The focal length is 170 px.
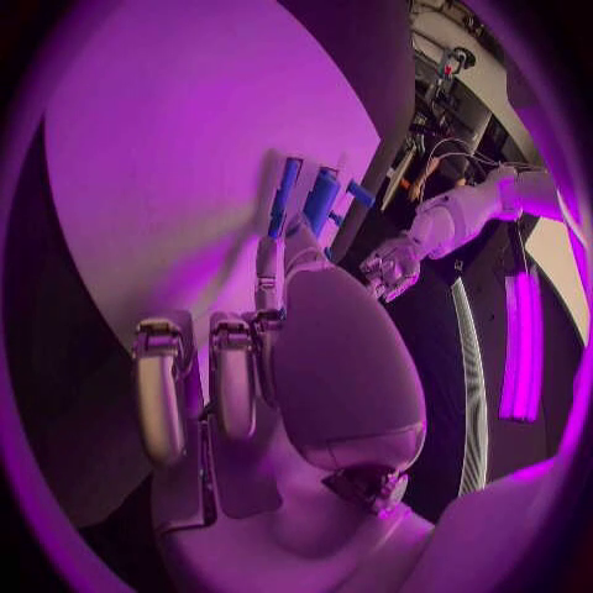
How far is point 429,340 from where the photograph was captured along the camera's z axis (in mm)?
1349

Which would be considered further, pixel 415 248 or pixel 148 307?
pixel 415 248

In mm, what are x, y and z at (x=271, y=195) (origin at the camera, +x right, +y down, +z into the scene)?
(-16, -63, 122)

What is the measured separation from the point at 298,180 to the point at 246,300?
0.118 m

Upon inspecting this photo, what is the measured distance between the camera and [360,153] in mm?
207

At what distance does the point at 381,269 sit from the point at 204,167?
0.393 metres

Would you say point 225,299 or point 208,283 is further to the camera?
point 225,299

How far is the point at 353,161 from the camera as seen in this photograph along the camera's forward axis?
206 millimetres

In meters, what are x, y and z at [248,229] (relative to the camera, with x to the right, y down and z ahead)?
(-0.034, -0.042, 0.125)

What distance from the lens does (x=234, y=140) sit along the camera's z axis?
0.071 meters

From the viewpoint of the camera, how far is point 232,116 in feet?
0.204

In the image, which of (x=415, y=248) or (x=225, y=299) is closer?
(x=225, y=299)

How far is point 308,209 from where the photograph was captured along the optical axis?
0.140m

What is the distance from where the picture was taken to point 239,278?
0.151 metres

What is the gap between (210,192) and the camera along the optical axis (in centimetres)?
8.0

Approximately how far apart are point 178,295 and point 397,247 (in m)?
0.420

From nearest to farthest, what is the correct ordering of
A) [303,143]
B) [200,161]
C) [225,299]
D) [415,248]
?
[200,161]
[303,143]
[225,299]
[415,248]

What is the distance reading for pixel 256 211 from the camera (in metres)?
0.120

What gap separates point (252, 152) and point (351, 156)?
0.557ft

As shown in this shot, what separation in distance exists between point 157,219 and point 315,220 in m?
0.122

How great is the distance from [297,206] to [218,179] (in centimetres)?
7.3

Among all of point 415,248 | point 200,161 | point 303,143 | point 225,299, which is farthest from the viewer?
point 415,248

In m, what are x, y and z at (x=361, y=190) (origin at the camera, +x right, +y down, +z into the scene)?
(0.103, -0.126, 0.217)
